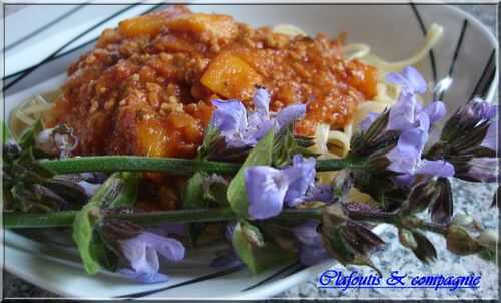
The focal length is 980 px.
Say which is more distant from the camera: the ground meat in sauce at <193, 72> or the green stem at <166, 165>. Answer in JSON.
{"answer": "ground meat in sauce"}

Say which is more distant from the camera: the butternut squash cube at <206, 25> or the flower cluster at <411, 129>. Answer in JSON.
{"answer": "butternut squash cube"}

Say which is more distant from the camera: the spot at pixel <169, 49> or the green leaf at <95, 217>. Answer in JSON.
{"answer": "spot at pixel <169, 49>"}

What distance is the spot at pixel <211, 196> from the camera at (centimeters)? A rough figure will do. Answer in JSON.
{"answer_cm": 30}

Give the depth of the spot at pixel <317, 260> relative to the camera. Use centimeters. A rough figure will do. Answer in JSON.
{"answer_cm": 31}

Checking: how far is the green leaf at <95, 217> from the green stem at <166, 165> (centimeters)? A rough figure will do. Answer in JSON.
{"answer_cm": 3}

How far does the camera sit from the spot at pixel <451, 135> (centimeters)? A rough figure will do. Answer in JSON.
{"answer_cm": 31}

